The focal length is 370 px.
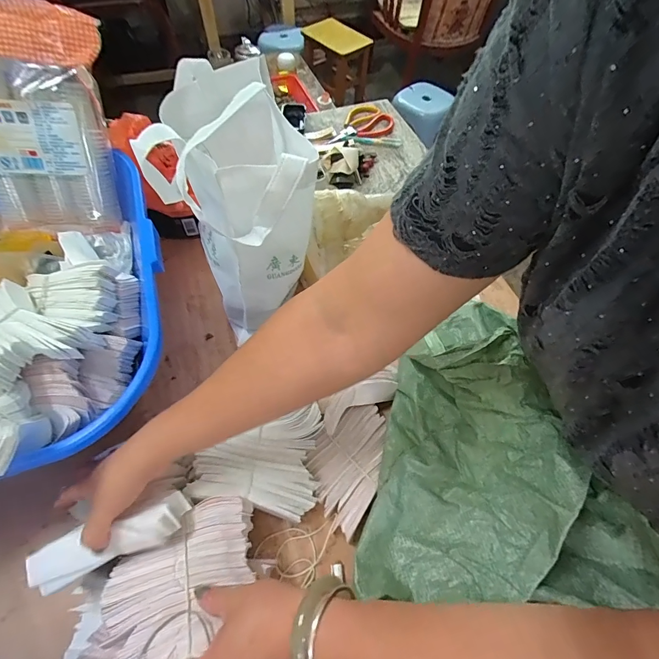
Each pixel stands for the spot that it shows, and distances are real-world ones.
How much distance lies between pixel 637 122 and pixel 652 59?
0.022m

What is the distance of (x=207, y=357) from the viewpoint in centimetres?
60.7

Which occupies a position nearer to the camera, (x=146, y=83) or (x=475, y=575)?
(x=475, y=575)

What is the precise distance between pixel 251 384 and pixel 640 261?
27.8 cm

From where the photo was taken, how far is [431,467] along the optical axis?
1.610ft

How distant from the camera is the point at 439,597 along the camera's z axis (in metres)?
0.423

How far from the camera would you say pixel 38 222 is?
1.982ft

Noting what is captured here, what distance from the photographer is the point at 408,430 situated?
1.685 ft

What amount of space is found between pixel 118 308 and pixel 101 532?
26.5cm

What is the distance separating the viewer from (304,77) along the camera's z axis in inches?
60.38

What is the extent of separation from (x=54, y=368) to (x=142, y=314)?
127 millimetres

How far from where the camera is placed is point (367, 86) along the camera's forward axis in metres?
2.103

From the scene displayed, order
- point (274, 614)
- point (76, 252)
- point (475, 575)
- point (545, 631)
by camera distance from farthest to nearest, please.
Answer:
point (76, 252) → point (475, 575) → point (274, 614) → point (545, 631)

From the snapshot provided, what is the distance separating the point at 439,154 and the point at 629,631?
29.3 centimetres

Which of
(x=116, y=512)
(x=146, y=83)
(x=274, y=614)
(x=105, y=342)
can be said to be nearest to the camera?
(x=274, y=614)

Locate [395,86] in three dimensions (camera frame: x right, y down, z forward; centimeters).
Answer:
(37.0, -136.0, 209.5)

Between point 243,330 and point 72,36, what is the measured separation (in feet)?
1.502

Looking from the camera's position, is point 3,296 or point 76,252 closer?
point 3,296

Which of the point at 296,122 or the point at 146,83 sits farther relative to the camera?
the point at 146,83

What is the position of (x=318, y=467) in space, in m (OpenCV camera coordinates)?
(-0.014, 0.181, 0.492)

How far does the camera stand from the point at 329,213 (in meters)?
0.502

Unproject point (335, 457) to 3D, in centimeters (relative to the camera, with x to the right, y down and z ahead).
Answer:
(0.8, 16.9, 49.4)

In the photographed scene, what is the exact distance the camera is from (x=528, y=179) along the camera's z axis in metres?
0.195
